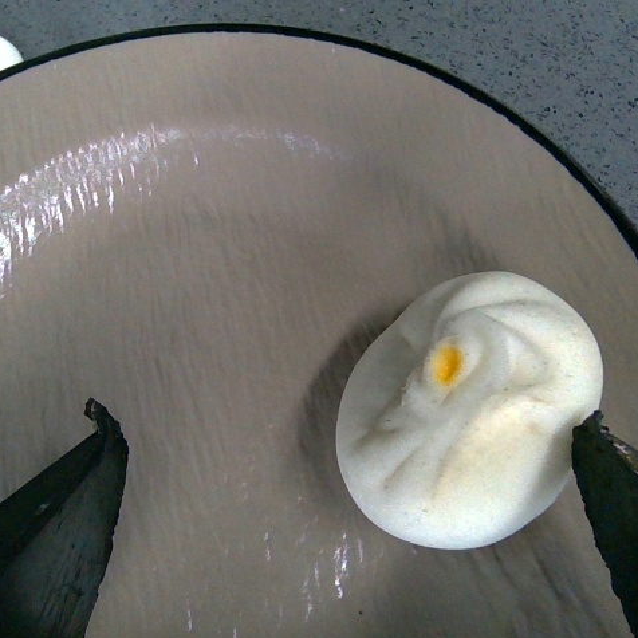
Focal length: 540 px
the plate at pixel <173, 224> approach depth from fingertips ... 73 mm
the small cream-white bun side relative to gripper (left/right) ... right
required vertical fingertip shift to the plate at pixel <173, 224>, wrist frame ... up 18 mm
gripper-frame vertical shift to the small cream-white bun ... up 10 mm
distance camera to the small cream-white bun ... 97 mm
